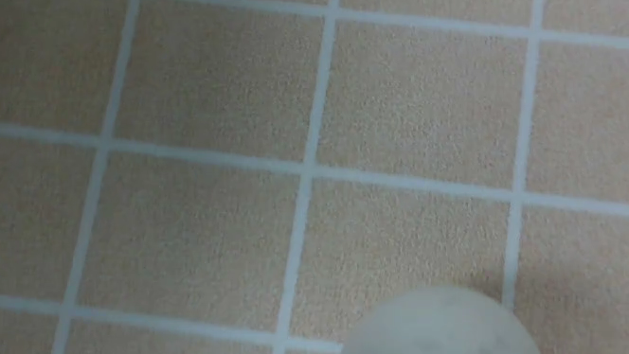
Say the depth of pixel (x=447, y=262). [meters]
0.191 meters
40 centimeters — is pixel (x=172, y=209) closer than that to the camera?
yes
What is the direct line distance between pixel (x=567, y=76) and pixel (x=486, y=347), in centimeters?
8.2 centimeters
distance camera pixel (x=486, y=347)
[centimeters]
14.7 centimeters
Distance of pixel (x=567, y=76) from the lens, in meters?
0.203 meters
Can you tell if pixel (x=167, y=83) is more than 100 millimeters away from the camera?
yes
